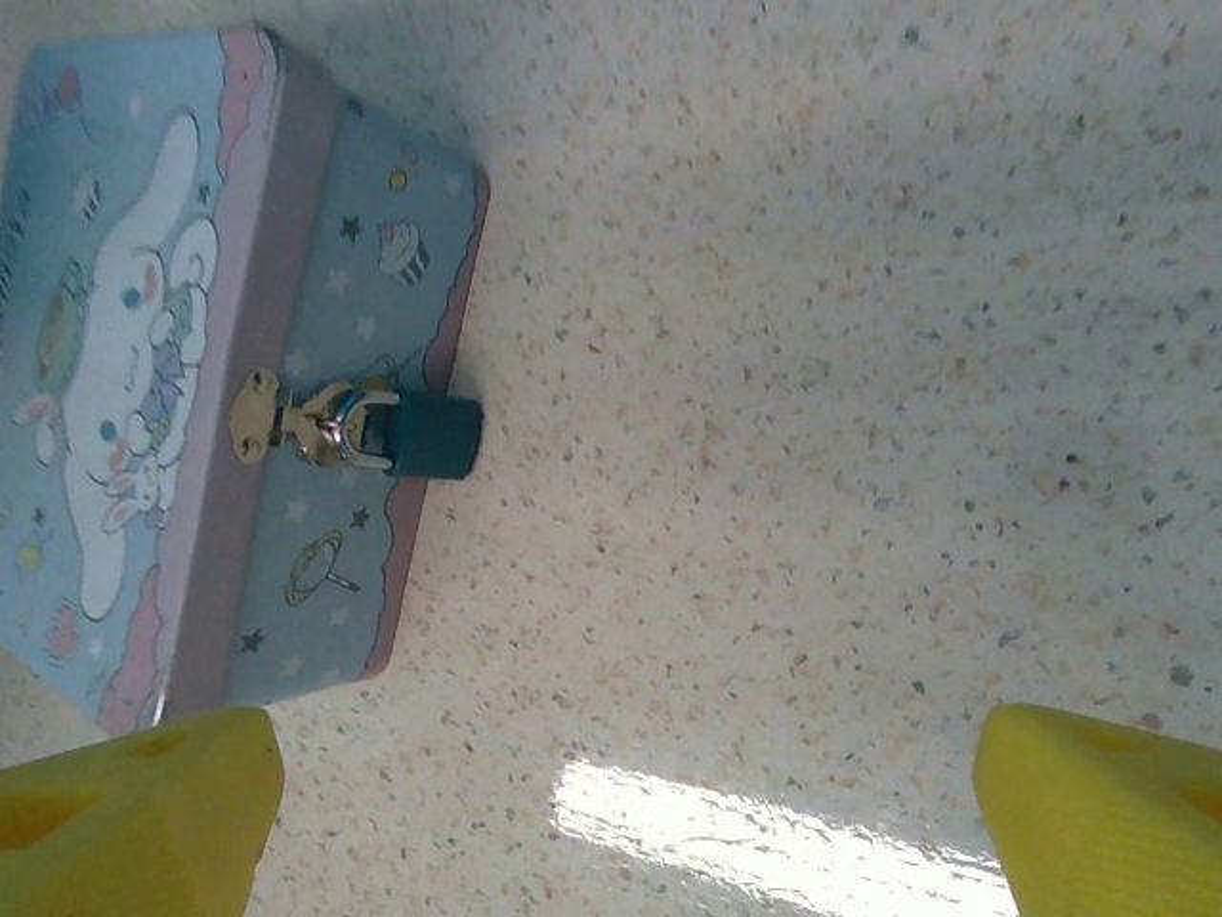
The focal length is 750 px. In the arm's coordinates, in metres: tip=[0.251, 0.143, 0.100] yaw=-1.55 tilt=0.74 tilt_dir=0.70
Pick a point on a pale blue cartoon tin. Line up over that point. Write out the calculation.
Pale blue cartoon tin: at (218, 220)
Spot straight below the gripper: (820, 646)
Error right in the picture ≈ -0.114 m
Error up in the picture ≈ 0.099 m
Picture right, in the arm's axes = (cos(yaw), sin(yaw)) = (cos(-1.55), sin(-1.55)) = (0.021, -1.000)
Picture up, in the arm's axes = (-sin(yaw), cos(yaw)) = (1.000, 0.021)
Move = error right × picture right + error up × picture up = -0.114 × (0.021, -1.000) + 0.099 × (1.000, 0.021) = (0.097, 0.116) m
Target = tip + move = (0.251, 0.143) + (0.097, 0.116) = (0.348, 0.259) m
Length of the move = √(0.097² + 0.116²) = 0.151 m
Already lined up (within 0.02 m)? 0.151 ≥ 0.02, so no
